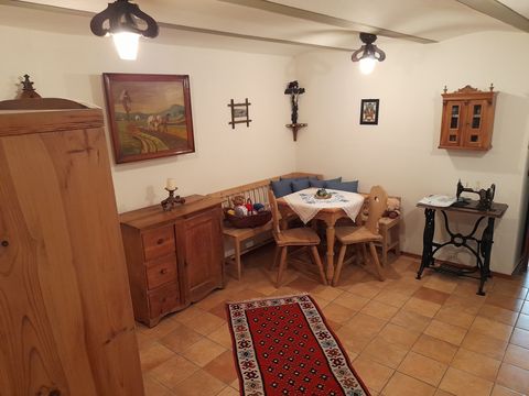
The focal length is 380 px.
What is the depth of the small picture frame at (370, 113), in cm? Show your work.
Opposite edges: (369, 98), (369, 125)
Real span ≈ 30.7 cm
Span in pixels = 125 - 98 = 27 px
Distance = focal length * real span / span in pixels = 380 * 30.7 / 27 = 432.1 cm
